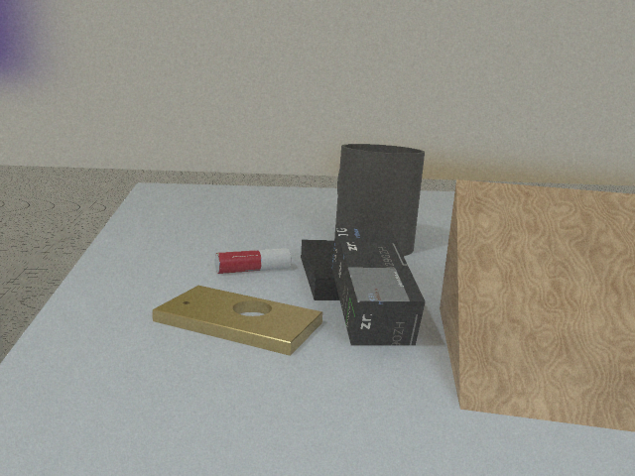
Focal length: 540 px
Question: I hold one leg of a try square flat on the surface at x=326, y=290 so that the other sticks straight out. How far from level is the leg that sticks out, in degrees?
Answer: 0 deg.

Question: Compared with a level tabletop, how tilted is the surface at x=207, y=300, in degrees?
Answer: 0 deg.

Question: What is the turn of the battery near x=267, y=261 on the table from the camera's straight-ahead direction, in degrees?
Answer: 65 deg.

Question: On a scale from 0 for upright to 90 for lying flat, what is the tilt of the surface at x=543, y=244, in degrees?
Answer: 54 deg.

